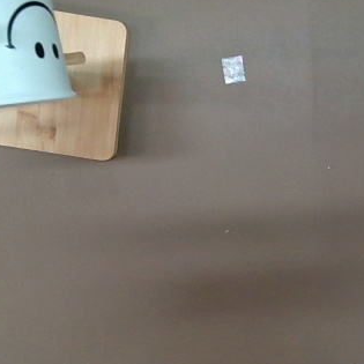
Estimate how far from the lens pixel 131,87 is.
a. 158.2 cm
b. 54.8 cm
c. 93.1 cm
b
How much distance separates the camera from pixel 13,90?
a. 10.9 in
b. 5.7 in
a
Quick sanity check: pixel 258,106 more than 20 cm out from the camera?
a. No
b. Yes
b
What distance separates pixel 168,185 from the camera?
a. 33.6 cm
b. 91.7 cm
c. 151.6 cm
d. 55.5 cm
d
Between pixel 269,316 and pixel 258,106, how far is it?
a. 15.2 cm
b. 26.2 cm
b
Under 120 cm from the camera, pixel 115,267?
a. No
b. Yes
b
